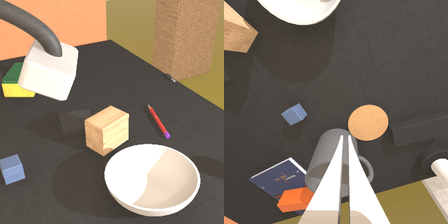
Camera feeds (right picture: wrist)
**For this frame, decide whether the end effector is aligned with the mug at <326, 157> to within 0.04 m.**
No.

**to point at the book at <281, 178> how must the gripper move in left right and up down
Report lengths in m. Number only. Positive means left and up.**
(0.176, -0.206)

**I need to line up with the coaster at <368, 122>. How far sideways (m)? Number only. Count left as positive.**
-0.046

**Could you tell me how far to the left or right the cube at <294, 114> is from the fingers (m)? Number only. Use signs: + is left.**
0.093

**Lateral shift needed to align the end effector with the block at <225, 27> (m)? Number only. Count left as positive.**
0.140

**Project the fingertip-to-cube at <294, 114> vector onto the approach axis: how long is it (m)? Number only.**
0.094

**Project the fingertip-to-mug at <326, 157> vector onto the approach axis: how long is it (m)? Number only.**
0.042

